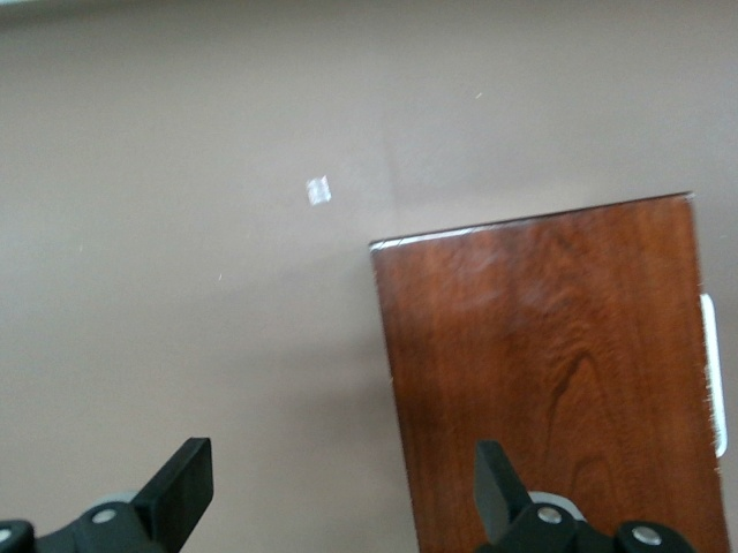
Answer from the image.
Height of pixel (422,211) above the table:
0.0 cm
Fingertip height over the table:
40.5 cm
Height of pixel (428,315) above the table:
21.0 cm
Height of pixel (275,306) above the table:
0.0 cm
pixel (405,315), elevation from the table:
21.0 cm
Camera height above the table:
56.4 cm
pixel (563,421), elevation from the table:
21.1 cm
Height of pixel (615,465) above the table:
21.0 cm
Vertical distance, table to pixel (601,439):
21.0 cm
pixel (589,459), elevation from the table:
21.0 cm
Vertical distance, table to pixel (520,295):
21.0 cm
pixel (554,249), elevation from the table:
21.1 cm
